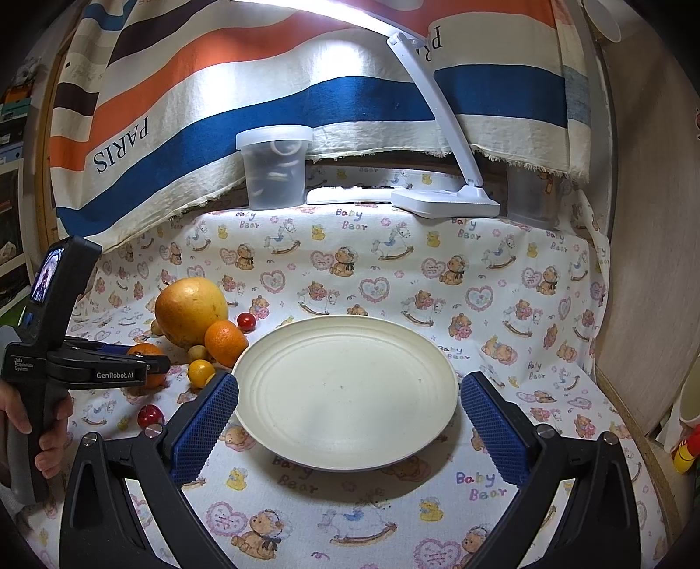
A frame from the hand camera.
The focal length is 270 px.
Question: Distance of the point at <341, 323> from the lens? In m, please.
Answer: That's 0.311 m.

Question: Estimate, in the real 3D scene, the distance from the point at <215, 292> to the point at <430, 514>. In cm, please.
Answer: Best guess: 29.3 cm.

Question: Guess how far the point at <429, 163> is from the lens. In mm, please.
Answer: 396 mm or so.

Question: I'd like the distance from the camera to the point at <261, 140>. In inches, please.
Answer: Depth: 10.6 in.

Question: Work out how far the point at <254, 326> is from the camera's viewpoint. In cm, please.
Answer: 32.6 cm.

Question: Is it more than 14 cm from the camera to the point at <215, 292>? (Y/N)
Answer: Y

